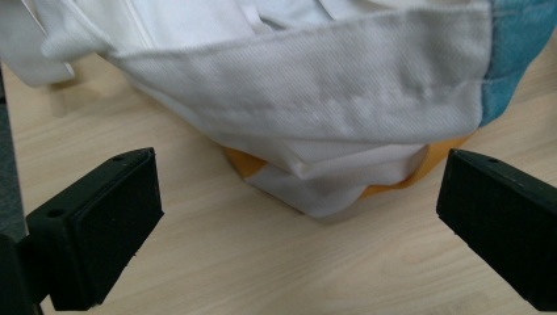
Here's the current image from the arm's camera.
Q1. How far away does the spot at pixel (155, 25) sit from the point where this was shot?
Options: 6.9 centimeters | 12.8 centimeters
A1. 12.8 centimeters

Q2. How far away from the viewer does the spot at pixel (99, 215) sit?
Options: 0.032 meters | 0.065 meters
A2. 0.065 meters

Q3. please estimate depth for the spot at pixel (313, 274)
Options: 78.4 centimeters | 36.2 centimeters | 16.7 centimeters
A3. 16.7 centimeters

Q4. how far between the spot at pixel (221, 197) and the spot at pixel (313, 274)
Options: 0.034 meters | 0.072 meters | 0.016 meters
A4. 0.072 meters

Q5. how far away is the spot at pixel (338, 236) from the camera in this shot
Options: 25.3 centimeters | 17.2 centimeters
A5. 17.2 centimeters

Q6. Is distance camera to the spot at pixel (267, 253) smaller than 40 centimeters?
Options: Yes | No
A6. Yes

